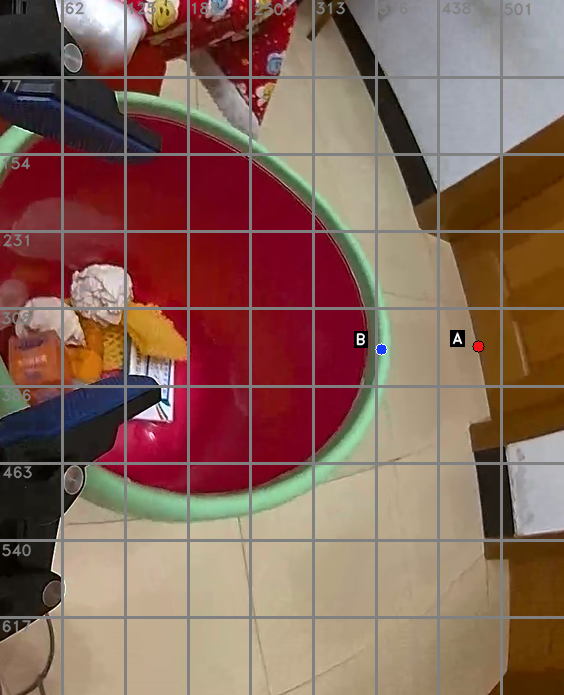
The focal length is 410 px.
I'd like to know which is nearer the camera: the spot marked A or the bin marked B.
The bin marked B.
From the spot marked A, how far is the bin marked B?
Approx. 1511 millimetres.
